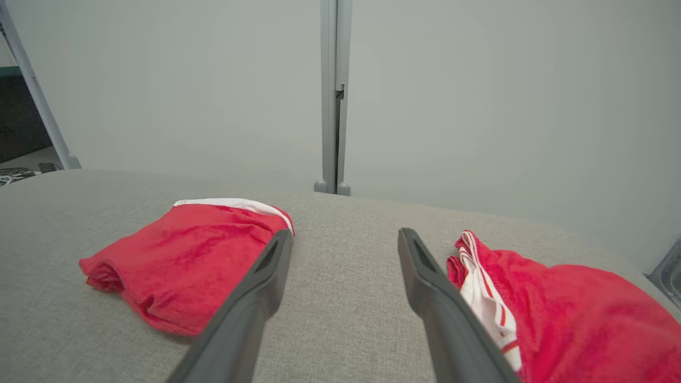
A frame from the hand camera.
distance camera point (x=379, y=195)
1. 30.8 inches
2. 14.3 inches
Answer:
1
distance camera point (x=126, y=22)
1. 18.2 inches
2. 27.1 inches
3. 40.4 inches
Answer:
2
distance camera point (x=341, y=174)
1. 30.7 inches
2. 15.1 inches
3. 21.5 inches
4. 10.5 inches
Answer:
1
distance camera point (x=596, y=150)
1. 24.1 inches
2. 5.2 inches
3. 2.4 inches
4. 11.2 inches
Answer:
1
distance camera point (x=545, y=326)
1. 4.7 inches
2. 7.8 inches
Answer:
2
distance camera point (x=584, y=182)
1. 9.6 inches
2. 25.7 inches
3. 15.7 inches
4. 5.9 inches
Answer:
2
